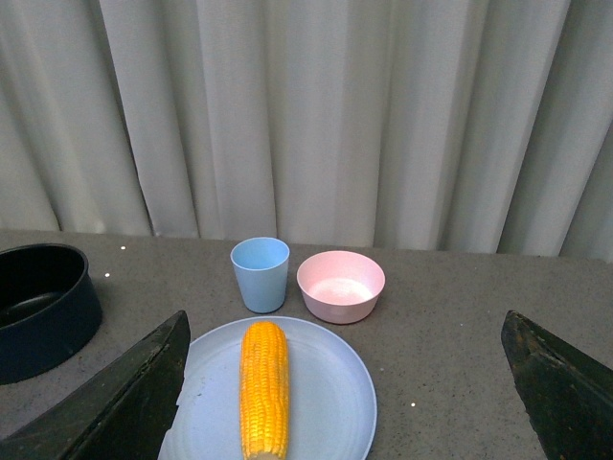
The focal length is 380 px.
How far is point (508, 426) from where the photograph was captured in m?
0.379

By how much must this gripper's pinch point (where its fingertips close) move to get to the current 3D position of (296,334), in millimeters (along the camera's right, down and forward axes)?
(-21, 100, 367)

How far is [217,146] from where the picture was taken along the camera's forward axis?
1.904ft

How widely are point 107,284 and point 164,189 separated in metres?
0.176

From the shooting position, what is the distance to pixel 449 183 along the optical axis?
2.055 ft

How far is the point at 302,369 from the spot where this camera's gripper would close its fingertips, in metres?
0.359

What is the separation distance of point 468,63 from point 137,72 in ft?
1.507

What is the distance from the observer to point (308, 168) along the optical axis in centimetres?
60.9

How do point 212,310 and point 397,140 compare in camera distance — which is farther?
point 397,140

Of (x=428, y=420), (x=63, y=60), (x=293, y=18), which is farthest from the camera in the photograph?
(x=63, y=60)

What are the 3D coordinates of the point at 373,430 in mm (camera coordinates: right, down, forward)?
(60, 178, 345)

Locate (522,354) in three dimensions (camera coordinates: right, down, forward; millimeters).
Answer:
(52, 29, 91)

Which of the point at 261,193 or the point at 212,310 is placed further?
the point at 261,193

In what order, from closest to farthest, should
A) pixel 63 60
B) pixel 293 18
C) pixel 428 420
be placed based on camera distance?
pixel 428 420 → pixel 293 18 → pixel 63 60

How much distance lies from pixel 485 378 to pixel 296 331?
22.3 cm

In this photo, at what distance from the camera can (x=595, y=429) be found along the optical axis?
0.236 feet

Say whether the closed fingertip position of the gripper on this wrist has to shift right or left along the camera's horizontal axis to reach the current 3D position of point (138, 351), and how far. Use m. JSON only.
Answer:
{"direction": "left", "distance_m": 0.044}

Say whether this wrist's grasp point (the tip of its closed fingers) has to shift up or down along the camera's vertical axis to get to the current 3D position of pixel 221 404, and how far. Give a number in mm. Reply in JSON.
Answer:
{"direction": "down", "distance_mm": 155}

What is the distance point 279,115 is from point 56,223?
1.623ft

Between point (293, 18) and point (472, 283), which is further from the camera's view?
point (472, 283)

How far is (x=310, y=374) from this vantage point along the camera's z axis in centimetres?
42.9

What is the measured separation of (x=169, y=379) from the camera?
8.7cm

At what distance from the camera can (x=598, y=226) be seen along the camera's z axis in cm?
62.4

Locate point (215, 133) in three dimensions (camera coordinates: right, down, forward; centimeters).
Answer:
(-13.6, -15.1, 56.9)

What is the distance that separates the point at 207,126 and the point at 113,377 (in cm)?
56.7

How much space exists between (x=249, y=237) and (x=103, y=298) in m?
0.251

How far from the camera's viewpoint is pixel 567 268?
613 millimetres
